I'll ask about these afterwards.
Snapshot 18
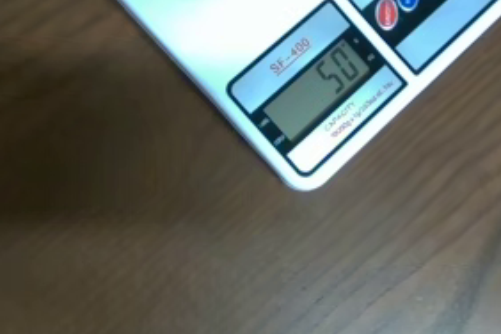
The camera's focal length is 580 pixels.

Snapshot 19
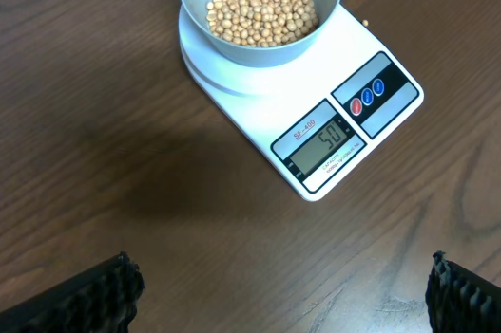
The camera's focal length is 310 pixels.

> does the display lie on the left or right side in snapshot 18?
right
